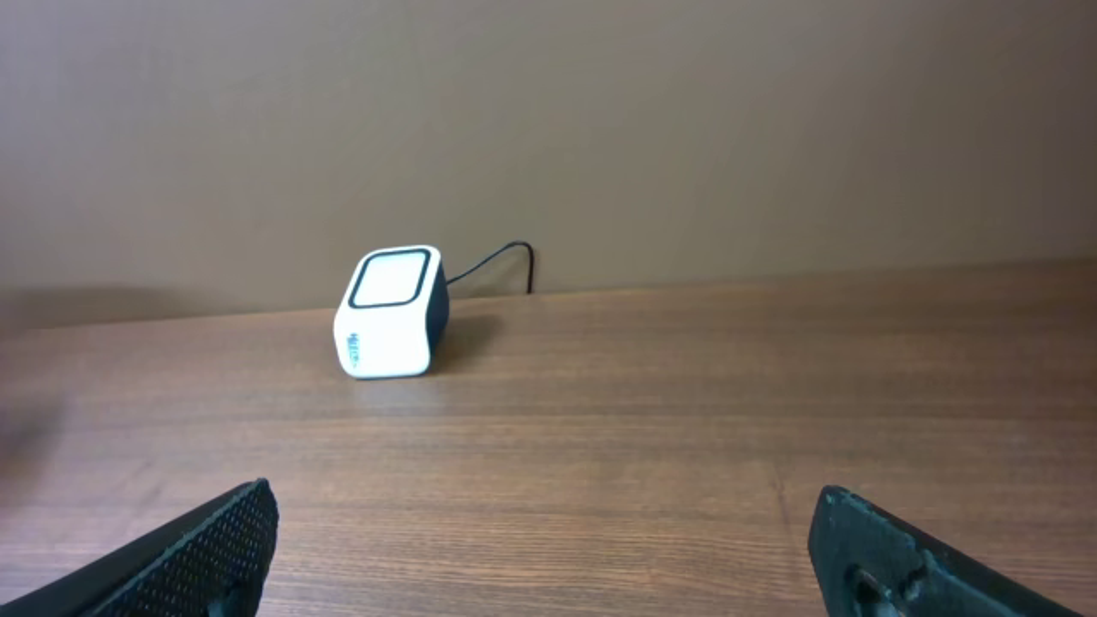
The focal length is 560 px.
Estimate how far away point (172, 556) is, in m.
0.069
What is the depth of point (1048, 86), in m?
0.490
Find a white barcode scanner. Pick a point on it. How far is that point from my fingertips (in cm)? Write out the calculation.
Where the fingertips would meet: at (542, 510), depth ≈ 9.5 cm
White barcode scanner: at (395, 309), depth ≈ 50.3 cm
Ahead = object depth - fingertip depth = 50.3 - 9.5 = 40.8 cm
Right of the fingertips ≈ -13.4 cm
Down from the fingertips ≈ -3.2 cm
Straight-line distance = √(ahead² + right² + down²) = √(40.8² + (-13.4)² + (-3.2)²) = 43.1 cm
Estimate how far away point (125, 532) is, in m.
0.378
